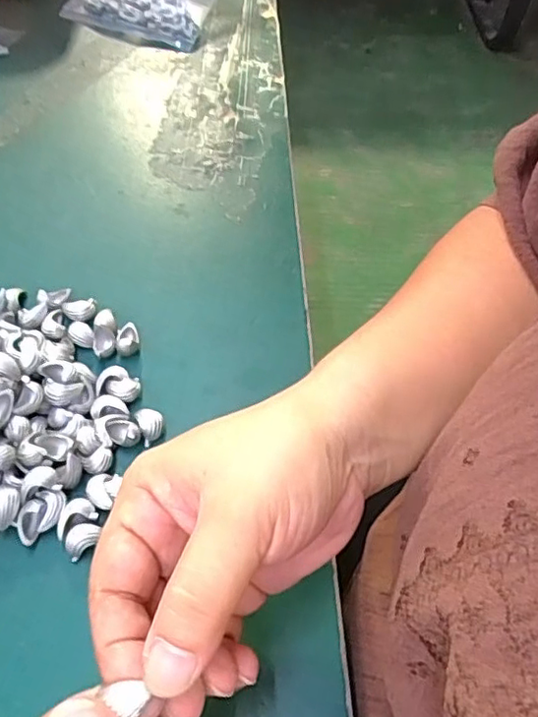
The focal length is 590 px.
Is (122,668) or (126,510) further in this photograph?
(126,510)

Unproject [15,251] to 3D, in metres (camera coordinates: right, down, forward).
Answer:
(-0.163, -0.069, 0.370)

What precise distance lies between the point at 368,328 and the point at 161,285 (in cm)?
14.9

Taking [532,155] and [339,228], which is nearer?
[532,155]

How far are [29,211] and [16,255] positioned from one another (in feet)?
0.135

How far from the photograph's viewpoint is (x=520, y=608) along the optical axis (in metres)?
0.159

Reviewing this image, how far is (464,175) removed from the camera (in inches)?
58.13

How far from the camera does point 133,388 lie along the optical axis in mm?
312

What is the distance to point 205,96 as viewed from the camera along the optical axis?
458 millimetres

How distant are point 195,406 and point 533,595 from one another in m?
0.194

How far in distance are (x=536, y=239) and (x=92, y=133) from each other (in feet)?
1.081

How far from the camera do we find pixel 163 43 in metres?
0.499

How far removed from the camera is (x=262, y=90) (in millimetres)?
465

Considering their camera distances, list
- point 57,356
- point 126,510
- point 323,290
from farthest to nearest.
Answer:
1. point 323,290
2. point 57,356
3. point 126,510

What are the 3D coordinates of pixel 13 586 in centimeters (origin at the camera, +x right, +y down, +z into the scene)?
(-11.4, 10.1, 26.6)

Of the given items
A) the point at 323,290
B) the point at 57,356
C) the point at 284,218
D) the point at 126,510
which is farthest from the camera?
the point at 323,290

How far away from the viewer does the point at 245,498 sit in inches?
7.26

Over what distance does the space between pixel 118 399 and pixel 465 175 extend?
1.389 m

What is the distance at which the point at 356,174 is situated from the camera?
58.52 inches

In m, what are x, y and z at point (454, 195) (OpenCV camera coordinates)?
(0.460, -0.405, 1.452)

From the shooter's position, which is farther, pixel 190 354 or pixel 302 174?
pixel 302 174

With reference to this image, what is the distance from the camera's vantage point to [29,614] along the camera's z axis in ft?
0.853

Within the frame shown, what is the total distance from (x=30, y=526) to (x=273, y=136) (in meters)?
0.316
